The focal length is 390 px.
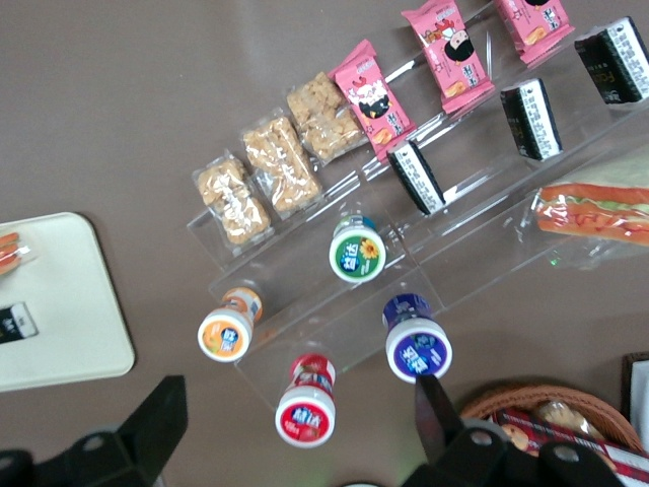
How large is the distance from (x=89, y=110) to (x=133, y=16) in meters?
0.136

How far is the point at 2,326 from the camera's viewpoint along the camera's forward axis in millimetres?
582

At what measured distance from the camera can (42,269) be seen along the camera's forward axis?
0.588 meters

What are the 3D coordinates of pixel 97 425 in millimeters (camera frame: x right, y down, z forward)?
(-392, 308, 657)

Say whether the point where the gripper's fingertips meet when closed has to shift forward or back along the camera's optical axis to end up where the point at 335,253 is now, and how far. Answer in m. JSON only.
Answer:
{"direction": "forward", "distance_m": 0.227}

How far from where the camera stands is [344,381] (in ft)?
1.989

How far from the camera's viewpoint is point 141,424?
10.7 cm

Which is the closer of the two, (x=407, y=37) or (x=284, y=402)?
(x=284, y=402)

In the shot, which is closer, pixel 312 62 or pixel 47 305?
pixel 312 62

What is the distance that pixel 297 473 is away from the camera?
0.655 metres

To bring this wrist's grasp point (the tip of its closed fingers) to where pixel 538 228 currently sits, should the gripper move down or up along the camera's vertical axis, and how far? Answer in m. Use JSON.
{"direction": "up", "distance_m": 0.069}

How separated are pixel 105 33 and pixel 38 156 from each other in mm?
199

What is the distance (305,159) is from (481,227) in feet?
0.834

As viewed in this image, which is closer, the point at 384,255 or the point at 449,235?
the point at 384,255

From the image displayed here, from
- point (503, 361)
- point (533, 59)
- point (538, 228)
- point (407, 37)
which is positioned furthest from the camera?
point (503, 361)

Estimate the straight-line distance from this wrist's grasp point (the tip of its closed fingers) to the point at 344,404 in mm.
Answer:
504

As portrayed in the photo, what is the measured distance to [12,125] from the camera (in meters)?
0.540

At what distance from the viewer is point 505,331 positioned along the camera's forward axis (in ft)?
1.864

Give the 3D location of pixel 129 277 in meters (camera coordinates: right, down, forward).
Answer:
(-0.301, 0.050, 0.585)

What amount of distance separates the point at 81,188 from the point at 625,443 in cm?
85.6

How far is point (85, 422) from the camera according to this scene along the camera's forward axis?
657 millimetres

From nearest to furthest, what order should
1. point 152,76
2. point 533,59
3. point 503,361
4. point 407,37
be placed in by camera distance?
point 533,59 < point 407,37 < point 152,76 < point 503,361

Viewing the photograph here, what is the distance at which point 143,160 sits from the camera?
21.28 inches

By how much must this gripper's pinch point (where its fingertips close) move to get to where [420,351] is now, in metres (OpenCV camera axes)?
(0.087, 0.038, 0.177)

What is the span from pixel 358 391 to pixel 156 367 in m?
0.323

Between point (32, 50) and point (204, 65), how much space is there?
0.759ft

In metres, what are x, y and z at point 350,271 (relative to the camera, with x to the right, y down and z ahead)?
(0.021, 0.027, 0.384)
